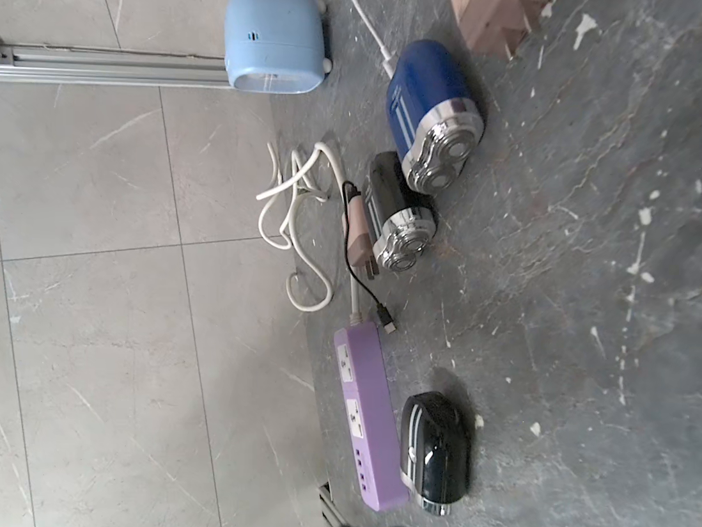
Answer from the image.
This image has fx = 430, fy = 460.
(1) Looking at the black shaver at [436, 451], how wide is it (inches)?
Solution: I'd estimate 2.0 inches.
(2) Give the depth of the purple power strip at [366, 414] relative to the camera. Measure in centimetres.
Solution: Somewhere near 39.4 centimetres.
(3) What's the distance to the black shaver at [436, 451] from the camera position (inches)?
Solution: Close to 10.9 inches.
